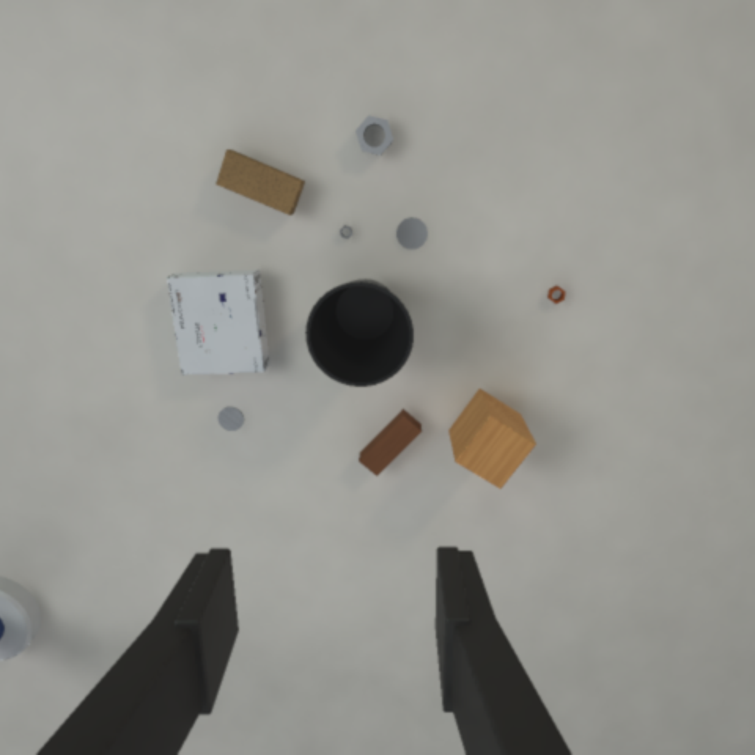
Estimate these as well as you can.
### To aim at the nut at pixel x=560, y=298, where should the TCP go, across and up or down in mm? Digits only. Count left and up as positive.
(-156, 2)

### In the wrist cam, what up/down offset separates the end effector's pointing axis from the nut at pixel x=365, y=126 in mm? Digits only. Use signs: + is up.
135

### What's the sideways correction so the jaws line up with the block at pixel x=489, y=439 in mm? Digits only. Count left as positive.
-92

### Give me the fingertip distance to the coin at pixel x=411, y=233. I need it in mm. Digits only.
384

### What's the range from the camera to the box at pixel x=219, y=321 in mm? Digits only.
503

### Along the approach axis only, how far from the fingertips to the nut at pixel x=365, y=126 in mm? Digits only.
368

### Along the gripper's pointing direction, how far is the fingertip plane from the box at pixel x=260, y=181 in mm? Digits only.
361

